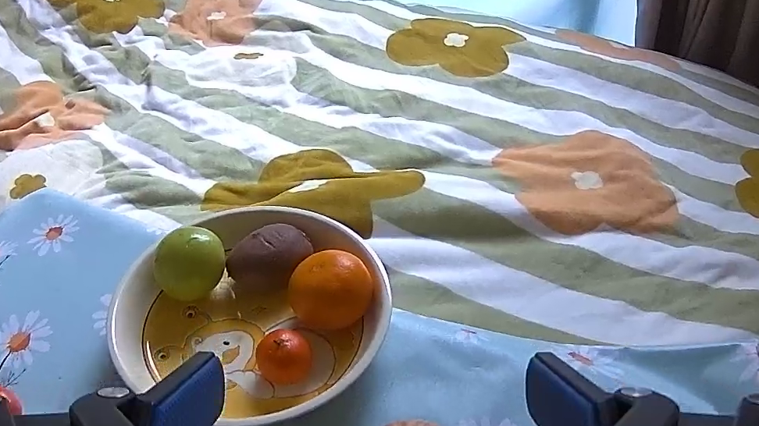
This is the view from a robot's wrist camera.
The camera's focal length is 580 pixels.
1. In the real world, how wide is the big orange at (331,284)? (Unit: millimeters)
57mm
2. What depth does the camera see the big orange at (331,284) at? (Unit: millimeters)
377mm
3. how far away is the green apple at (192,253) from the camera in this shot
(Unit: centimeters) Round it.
40cm
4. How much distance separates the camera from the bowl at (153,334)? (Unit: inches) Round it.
16in
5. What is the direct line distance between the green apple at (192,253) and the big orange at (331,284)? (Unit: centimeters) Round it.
10cm
